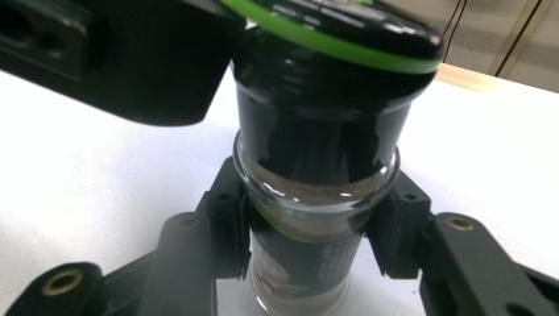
Out of the spot at pixel [274, 299] and the spot at pixel [495, 133], which one is the farther away?
the spot at pixel [495, 133]

What's the camera depth reading for the spot at pixel [443, 157]?
18.8 cm

At what distance from the camera does the spot at pixel [422, 186] appear?
16.8 cm

Give me the direct distance from the spot at pixel [48, 150] to the spot at pixel [422, 186].
23.6 cm

What's the extra depth of the spot at pixel [475, 38] beyond the spot at pixel [48, 150]?
95.3 cm

Please tell me the depth of the spot at pixel [480, 71] as seen from the camera.
119.6 cm

